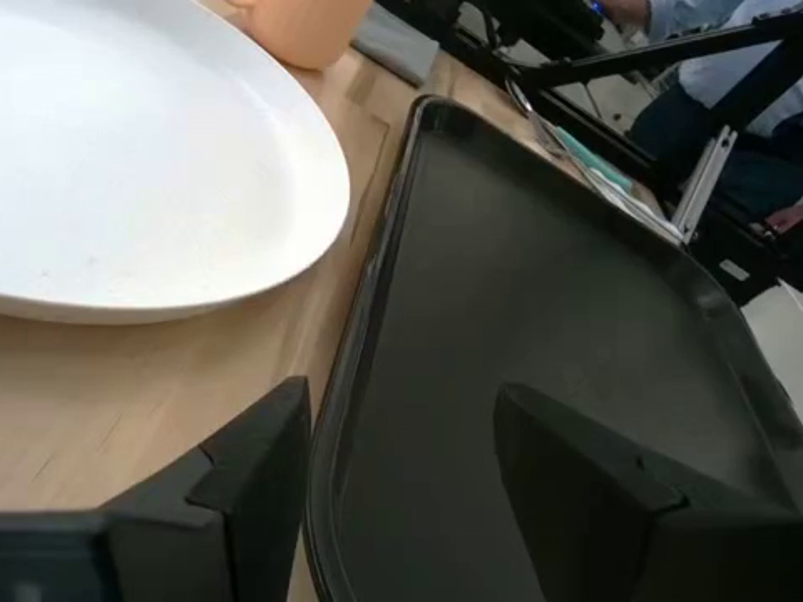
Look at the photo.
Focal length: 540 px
Is the tray seen at (470, 251) to the left or right of the gripper in the image?
Right
If the gripper's fingertips can go 40 cm, is the white plate seen at (79, 161) close enough to reach in a straight line?
Yes
depth check: moving the tray seen at (470, 251) to the white plate seen at (79, 161), does it go closer to the camera or farther from it?
Closer
